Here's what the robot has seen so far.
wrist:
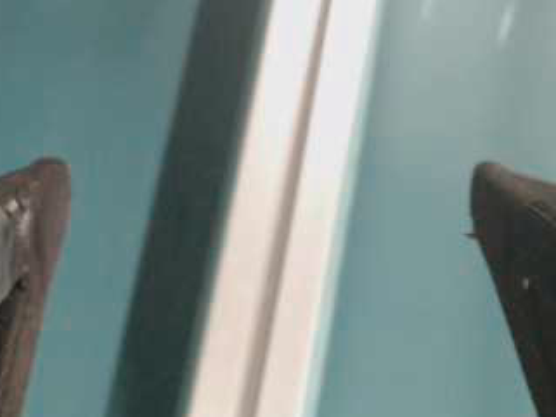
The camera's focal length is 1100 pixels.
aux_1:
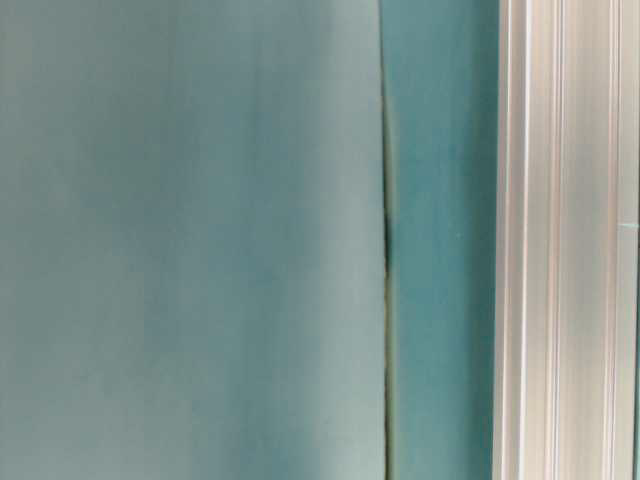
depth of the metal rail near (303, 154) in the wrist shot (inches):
14
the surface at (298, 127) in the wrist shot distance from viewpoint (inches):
14
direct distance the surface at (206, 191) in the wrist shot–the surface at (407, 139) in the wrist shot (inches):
3
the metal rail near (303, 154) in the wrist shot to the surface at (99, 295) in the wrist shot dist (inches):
3
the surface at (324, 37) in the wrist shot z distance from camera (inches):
14
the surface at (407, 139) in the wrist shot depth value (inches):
14
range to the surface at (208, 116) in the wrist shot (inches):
14
